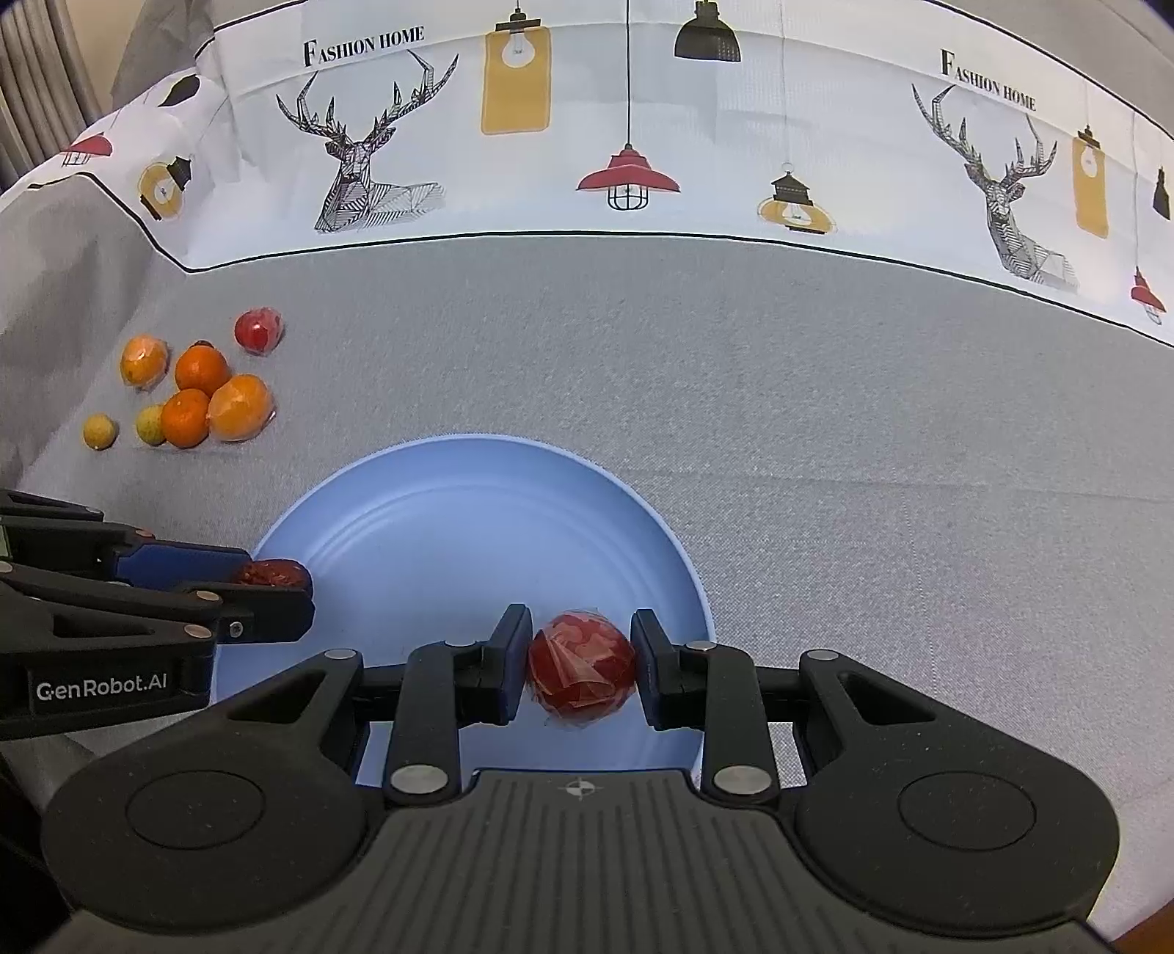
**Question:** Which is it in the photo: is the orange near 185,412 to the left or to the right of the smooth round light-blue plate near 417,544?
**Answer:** left

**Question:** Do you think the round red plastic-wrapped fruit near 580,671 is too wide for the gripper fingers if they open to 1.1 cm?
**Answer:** yes

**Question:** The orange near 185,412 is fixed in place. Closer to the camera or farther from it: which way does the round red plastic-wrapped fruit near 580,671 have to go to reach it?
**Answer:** farther

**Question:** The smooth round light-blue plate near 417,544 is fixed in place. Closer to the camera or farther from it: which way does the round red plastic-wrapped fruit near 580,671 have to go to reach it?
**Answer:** farther

